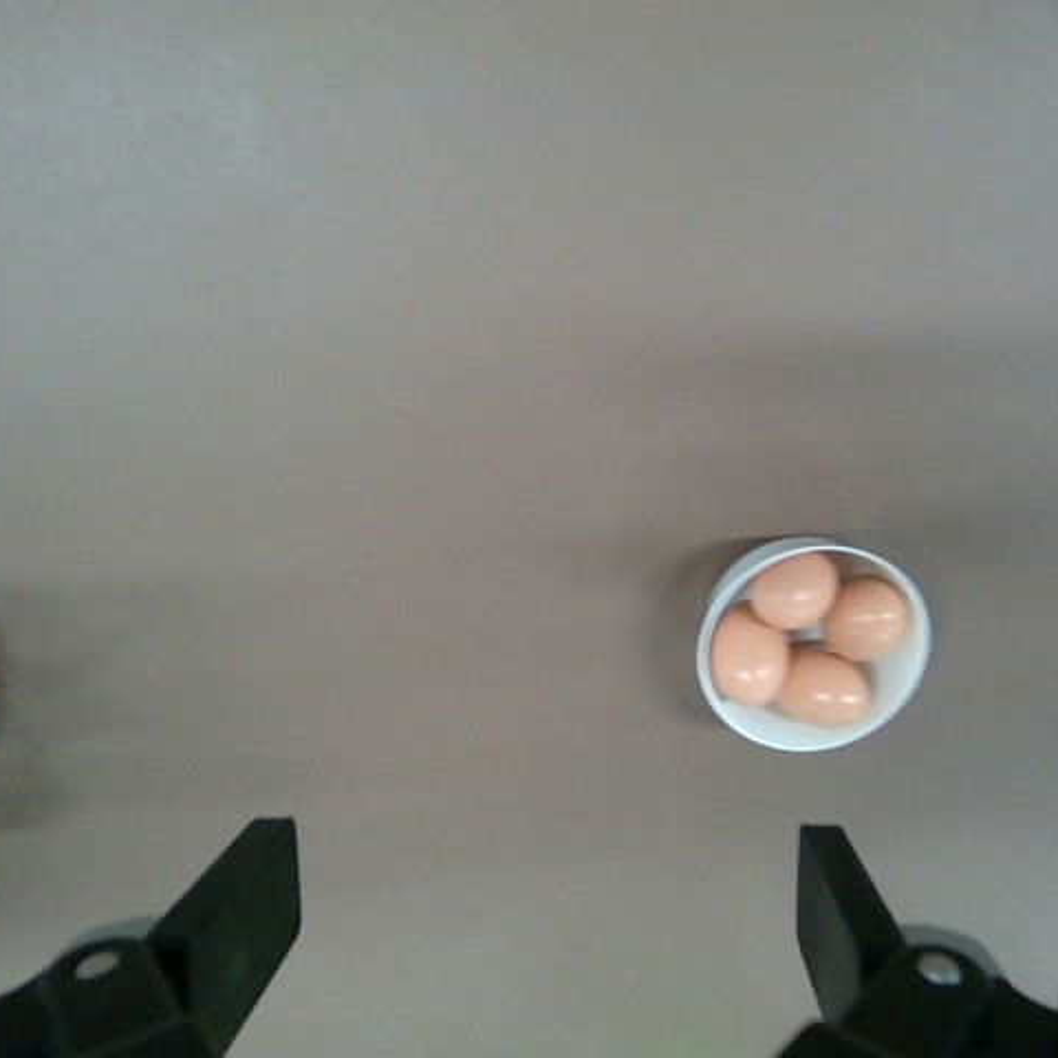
How wide should I open the fingers to get around the bowl? [centimetres]
Answer:
around 12.1 centimeters
To grasp the egg seen at x=746, y=649, what opening width is needed? [centimetres]
Answer:
around 3.9 centimeters
